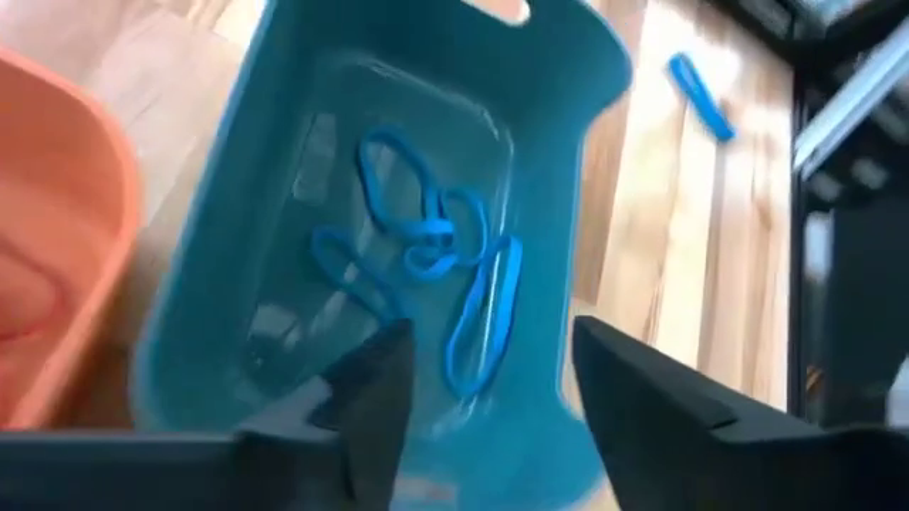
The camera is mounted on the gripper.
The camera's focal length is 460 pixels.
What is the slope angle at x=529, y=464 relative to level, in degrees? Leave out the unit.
81
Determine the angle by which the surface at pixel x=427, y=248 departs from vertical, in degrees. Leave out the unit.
87
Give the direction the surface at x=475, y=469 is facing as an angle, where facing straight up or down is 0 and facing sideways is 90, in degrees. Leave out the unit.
80
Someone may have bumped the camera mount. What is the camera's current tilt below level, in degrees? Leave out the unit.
61
